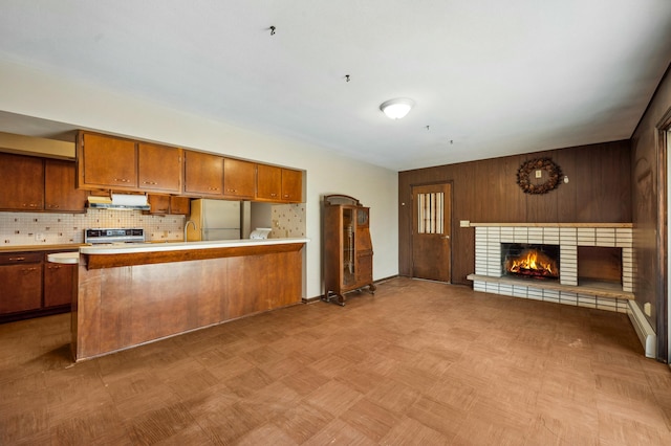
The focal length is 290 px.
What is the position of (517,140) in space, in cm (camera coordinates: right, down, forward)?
(274, -124, 433)

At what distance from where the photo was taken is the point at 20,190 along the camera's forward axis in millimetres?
3887

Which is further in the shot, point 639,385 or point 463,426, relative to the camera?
point 639,385

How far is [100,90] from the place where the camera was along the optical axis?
2.66m

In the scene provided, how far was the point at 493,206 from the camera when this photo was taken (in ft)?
17.8

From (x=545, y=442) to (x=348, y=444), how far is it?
3.67ft

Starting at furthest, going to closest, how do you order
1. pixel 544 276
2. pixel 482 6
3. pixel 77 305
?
pixel 544 276
pixel 77 305
pixel 482 6

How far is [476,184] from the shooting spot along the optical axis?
5598 millimetres

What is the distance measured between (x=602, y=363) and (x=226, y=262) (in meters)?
3.98

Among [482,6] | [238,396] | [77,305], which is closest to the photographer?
[482,6]

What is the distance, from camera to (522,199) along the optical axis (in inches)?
201

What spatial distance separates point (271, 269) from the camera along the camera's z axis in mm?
4145

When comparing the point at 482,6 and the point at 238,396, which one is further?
the point at 238,396

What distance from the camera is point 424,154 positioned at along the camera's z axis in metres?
5.18

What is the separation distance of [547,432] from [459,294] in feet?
11.3

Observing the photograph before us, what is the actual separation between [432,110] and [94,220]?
17.5 feet

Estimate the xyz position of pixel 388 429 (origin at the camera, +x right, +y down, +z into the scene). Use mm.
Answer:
(321, 1257, 1748)

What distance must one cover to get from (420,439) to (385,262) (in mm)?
4611

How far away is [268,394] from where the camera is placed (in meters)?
2.12

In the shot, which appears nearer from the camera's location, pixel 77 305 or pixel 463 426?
pixel 463 426

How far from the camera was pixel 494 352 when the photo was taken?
2795mm

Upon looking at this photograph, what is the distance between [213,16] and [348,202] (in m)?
3.68

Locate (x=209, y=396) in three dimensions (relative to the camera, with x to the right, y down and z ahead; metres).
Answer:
(-0.92, 1.26, 2.10)
